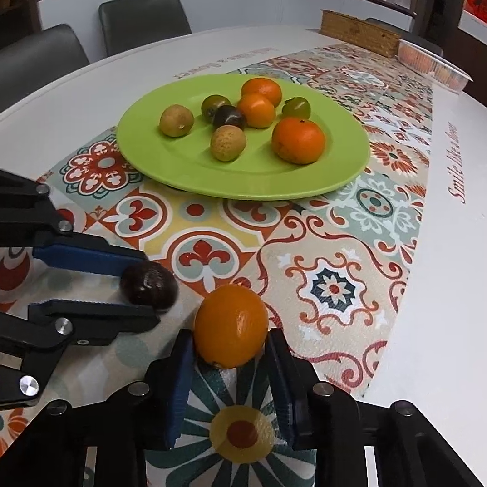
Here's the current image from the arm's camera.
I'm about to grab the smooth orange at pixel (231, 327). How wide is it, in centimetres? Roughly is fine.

Looks like 3 centimetres.

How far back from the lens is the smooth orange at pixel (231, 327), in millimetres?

111 millimetres, roughly.

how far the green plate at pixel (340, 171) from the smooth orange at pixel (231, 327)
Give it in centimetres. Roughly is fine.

They're about 14 centimetres apart.

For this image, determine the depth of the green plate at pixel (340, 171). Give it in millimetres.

Close to 181 millimetres.

